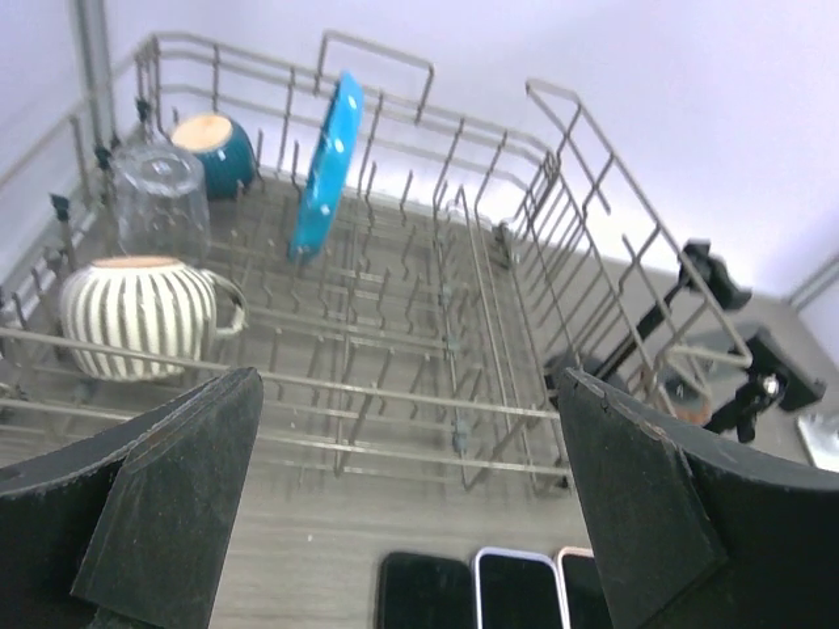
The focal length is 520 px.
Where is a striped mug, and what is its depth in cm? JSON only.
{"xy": [150, 304], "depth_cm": 33.7}
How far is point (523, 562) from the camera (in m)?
0.427
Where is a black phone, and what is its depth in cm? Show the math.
Location: (424, 589)
Edge pixels: (378, 590), (472, 590)
Size in the image = 472 - 378 = 94 px
Physical size ≈ 7.4 cm
Distance = focal length * physical size / size in the image = 520 * 7.4 / 94 = 40.9 cm
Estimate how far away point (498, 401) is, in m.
0.551
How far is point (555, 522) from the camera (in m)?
0.474
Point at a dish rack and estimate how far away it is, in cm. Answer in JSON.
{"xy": [400, 347], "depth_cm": 55.1}
